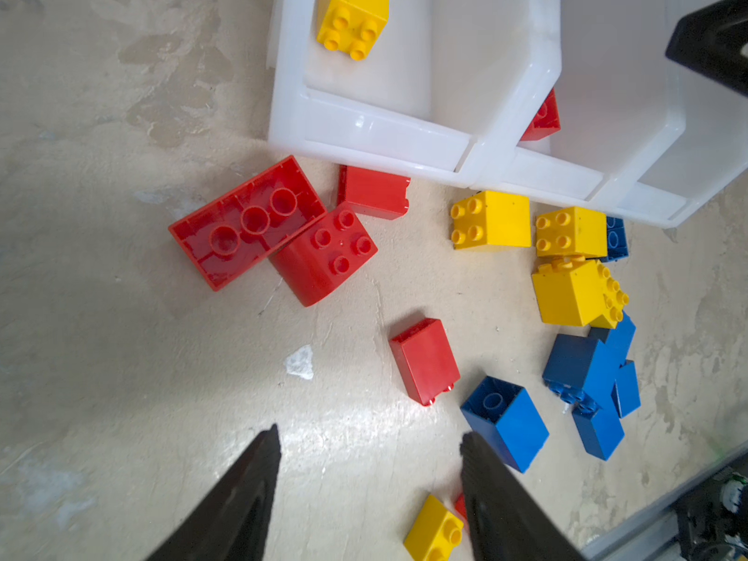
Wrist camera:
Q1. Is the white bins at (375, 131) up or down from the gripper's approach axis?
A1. up

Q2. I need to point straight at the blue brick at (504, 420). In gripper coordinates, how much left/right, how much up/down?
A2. right 8 centimeters and down 7 centimeters

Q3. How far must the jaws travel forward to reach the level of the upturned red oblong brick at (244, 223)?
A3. 8 centimeters

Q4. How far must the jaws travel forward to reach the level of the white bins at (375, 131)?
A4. 10 centimeters

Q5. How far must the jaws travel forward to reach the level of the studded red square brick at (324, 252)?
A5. 9 centimeters

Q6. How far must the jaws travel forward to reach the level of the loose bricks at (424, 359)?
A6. 8 centimeters

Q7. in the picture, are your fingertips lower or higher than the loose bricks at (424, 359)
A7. lower

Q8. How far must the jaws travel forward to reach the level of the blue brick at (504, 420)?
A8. 7 centimeters

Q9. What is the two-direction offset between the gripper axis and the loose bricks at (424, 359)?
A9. right 3 centimeters and down 4 centimeters

